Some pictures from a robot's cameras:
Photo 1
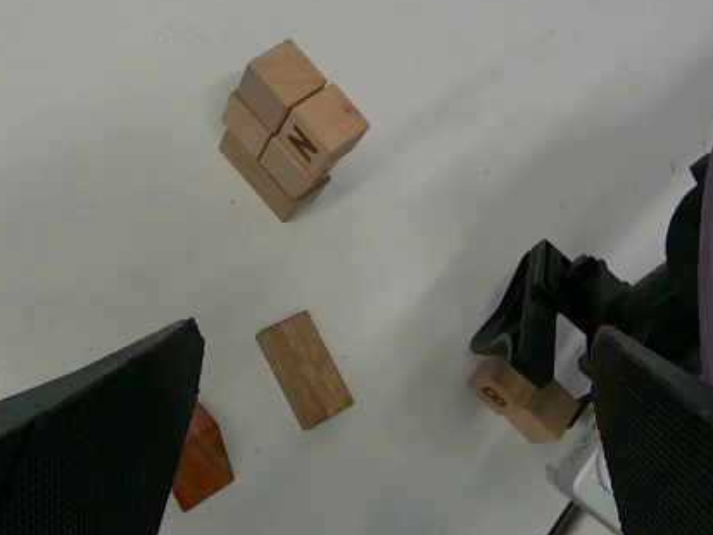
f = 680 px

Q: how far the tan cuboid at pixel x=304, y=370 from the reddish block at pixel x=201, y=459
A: approximately 7.1 cm
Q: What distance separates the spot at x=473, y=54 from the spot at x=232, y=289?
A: approximately 26.8 cm
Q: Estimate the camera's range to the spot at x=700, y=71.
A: approximately 61.4 cm
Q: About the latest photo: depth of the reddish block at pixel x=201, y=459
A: approximately 33.8 cm
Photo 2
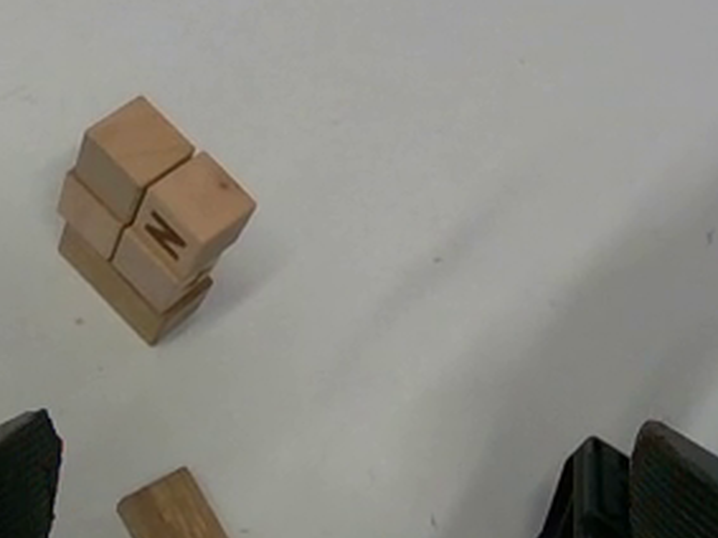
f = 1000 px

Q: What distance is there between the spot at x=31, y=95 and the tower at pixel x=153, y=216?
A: approximately 13.6 cm
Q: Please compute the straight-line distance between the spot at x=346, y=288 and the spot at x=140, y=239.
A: approximately 12.8 cm
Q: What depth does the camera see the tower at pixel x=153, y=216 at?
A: approximately 36.9 cm
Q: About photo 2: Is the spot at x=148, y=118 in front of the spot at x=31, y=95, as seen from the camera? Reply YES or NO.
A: YES
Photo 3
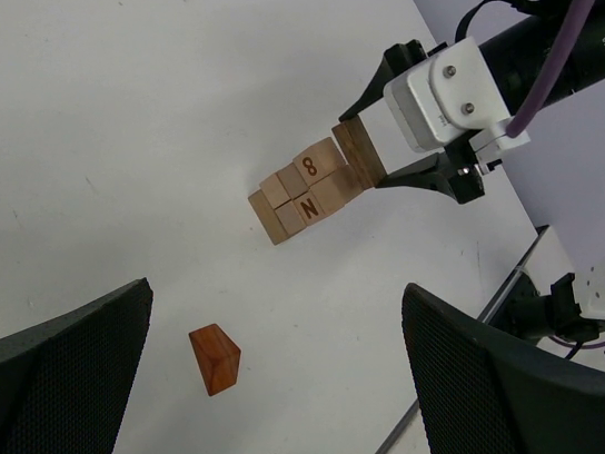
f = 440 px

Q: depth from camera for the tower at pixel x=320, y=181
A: approximately 39.3 cm
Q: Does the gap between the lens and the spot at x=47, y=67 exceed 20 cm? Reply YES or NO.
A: YES
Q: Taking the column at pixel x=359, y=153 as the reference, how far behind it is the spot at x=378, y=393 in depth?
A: approximately 12.7 cm
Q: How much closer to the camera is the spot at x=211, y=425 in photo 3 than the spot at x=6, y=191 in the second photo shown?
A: 6.4 cm
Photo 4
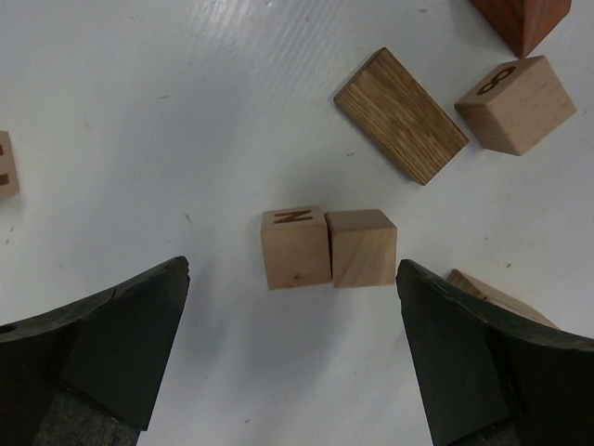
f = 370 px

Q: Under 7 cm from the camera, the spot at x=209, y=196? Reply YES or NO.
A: NO
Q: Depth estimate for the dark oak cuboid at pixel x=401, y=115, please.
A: approximately 16.3 cm
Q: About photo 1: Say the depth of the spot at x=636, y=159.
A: approximately 54.3 cm
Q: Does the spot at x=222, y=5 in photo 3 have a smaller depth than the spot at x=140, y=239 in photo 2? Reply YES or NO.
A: NO
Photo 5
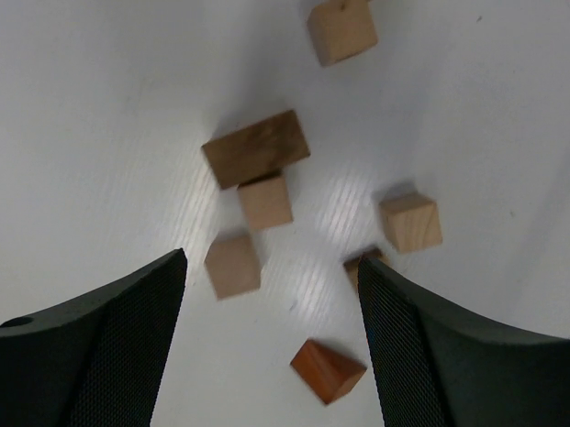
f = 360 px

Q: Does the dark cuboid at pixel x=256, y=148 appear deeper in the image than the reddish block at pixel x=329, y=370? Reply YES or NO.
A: NO
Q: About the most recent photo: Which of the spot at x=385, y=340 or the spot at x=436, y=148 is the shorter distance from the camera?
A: the spot at x=385, y=340
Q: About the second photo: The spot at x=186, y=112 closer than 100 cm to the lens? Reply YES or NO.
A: YES
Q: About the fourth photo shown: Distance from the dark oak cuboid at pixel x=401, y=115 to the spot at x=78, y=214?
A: approximately 16.5 cm
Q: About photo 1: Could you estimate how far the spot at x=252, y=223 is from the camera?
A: approximately 40.6 cm
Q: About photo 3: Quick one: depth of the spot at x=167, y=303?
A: approximately 38.3 cm
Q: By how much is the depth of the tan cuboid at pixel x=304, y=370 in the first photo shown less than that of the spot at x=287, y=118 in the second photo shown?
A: 14.1 cm
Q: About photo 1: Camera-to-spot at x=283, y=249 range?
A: approximately 40.8 cm
